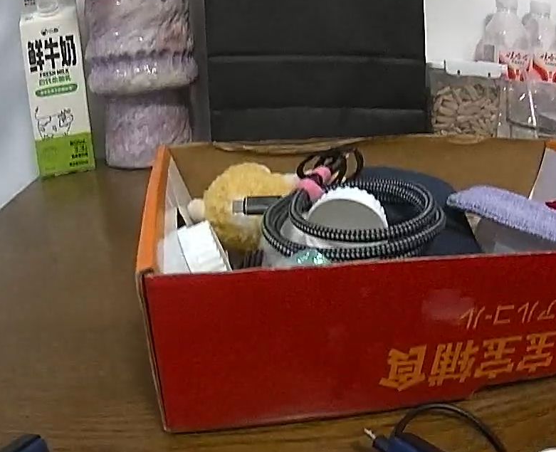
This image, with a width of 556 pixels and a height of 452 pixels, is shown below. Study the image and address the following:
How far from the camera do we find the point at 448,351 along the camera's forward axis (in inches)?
7.93

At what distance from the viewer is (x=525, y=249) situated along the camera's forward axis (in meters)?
0.27

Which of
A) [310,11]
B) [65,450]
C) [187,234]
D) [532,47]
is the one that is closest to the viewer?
[65,450]

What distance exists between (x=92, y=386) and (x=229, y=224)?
5.60 inches

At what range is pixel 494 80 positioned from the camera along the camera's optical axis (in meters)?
0.62

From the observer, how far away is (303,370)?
7.63 inches

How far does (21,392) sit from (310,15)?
512mm

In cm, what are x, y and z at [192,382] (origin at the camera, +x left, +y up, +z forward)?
(3.1, -5.8, 18.9)

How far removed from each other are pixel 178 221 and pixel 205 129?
1.284ft

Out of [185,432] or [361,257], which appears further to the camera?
[361,257]

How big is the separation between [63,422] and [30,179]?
0.61 m

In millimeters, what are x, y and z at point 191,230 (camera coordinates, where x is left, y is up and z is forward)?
(44, -2, 269)

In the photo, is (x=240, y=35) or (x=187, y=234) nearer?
(x=187, y=234)

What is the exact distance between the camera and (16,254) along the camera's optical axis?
390mm

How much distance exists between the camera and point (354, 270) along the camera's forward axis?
0.18m

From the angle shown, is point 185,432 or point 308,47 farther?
point 308,47

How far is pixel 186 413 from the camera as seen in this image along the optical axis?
195 millimetres

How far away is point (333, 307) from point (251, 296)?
1.15 inches

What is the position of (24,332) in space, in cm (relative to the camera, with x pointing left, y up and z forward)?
(14.6, -5.9, 27.8)

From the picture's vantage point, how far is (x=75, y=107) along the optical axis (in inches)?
24.17

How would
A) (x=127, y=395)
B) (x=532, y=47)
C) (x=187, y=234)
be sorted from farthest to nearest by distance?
(x=532, y=47)
(x=187, y=234)
(x=127, y=395)

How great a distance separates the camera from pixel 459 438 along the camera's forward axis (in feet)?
0.64

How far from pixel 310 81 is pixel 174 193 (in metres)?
0.34
